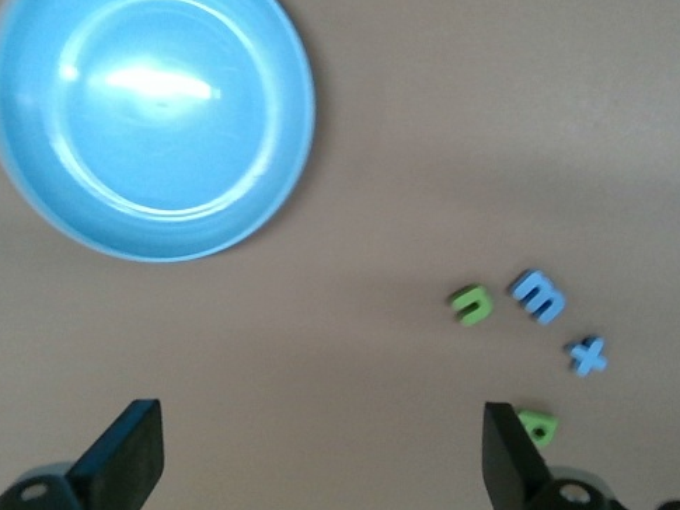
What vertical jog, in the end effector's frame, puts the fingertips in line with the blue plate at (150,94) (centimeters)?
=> up by 13.1 cm
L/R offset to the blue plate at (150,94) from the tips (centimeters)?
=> left by 12.3 cm
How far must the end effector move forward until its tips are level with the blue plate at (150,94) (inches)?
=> around 7.8 in
